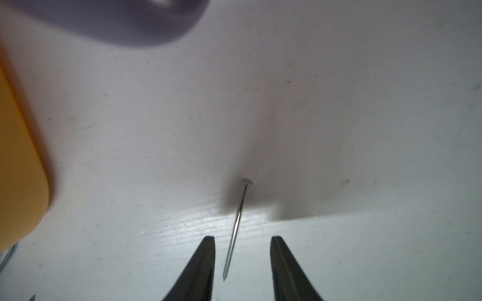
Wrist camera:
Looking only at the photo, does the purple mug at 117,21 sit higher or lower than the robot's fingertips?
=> higher
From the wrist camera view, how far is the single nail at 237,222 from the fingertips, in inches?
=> around 0.7 in
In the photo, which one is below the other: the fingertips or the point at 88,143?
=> the fingertips
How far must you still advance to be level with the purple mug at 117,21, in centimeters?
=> around 4.4 cm
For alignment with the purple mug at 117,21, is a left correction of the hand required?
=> yes
